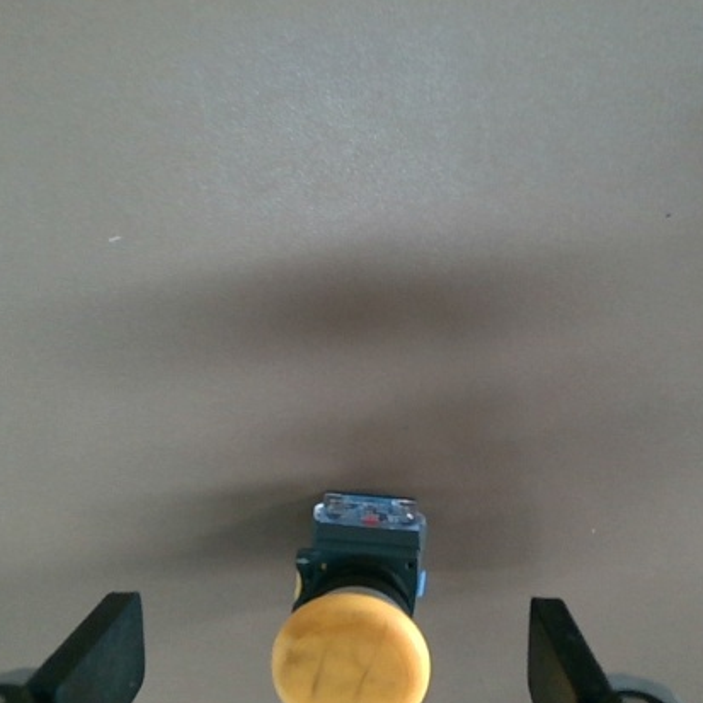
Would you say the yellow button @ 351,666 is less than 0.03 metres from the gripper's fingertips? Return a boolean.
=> True
